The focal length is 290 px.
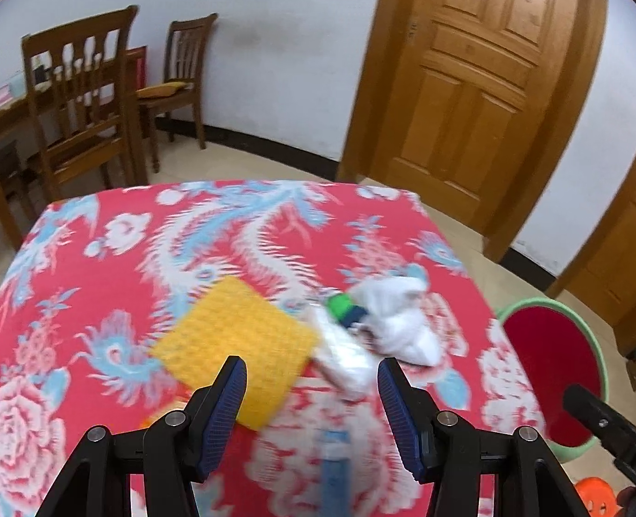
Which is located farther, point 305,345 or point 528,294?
point 528,294

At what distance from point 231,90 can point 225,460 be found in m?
1.838

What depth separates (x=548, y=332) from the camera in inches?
13.70

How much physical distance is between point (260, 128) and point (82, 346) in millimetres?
1655

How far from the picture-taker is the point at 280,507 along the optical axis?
122 mm

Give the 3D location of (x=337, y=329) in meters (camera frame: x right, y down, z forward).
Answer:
(0.014, 0.049, 0.193)

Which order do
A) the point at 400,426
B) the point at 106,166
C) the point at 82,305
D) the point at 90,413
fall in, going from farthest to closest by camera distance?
the point at 106,166 → the point at 82,305 → the point at 90,413 → the point at 400,426

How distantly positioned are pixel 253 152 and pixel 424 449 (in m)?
1.836

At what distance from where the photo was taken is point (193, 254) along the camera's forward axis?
262mm

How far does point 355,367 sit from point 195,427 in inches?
5.07

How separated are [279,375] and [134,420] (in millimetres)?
111

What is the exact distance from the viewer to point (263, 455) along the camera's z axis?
0.480ft

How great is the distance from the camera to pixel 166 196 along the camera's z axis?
0.327 metres

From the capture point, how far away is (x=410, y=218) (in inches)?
14.86

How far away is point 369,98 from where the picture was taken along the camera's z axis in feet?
3.907

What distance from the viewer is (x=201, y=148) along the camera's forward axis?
1699 millimetres

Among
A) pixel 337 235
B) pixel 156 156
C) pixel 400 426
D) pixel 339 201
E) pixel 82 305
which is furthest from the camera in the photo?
pixel 156 156

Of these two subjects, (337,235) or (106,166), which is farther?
(106,166)

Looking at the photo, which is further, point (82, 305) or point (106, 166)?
point (106, 166)

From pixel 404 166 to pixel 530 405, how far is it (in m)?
1.503

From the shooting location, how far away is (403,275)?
290 mm

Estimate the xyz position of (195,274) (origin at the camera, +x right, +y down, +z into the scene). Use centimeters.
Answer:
(-11.2, 1.3, 24.5)

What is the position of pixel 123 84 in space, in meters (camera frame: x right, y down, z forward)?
(-0.697, -0.665, 0.717)
